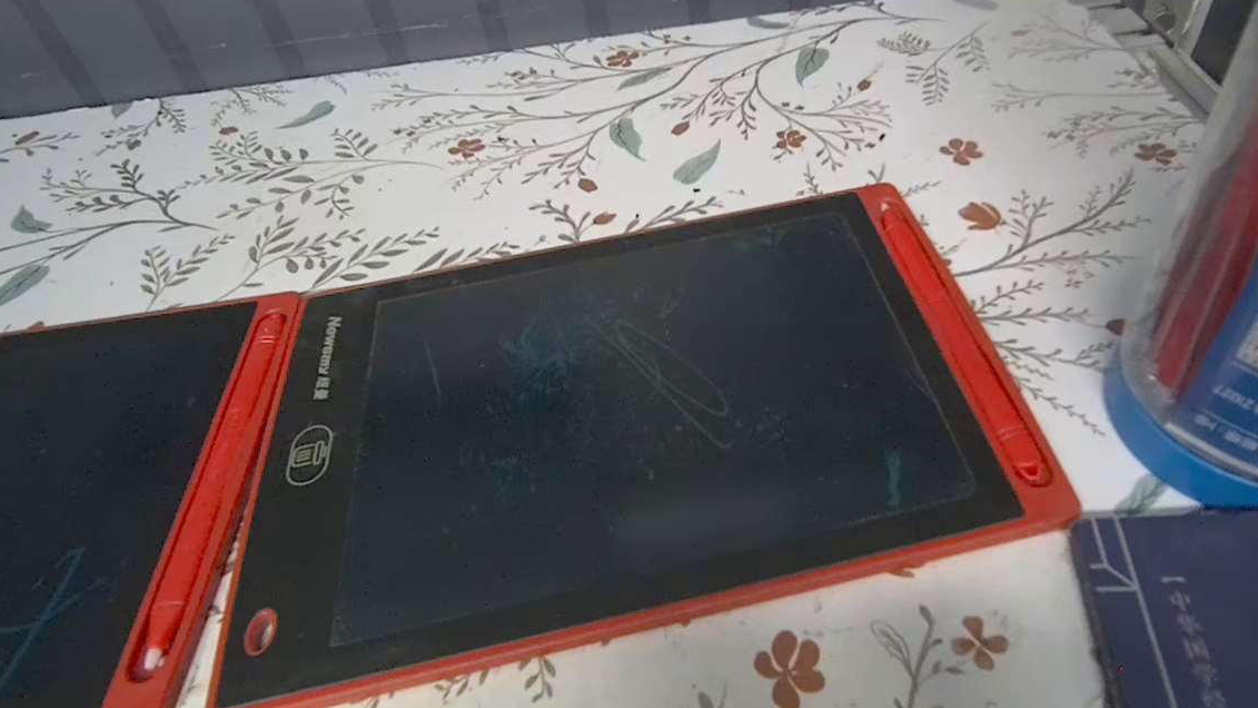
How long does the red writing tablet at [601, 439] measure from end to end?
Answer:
Probably 21.6 centimetres.
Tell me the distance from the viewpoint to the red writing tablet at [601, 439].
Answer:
Depth: 21.3 centimetres.
